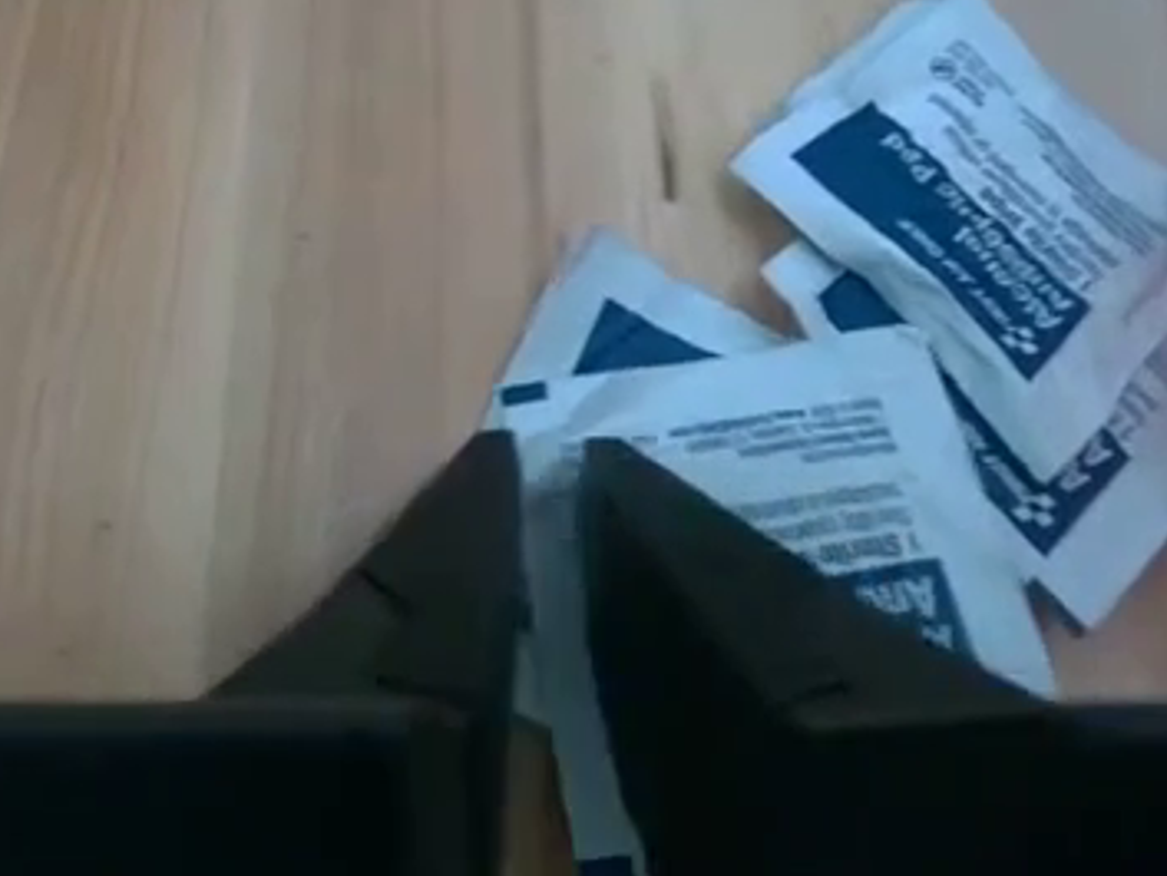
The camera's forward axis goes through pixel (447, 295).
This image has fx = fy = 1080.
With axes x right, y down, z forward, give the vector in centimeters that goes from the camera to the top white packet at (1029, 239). (5.3, -0.5, 9.8)
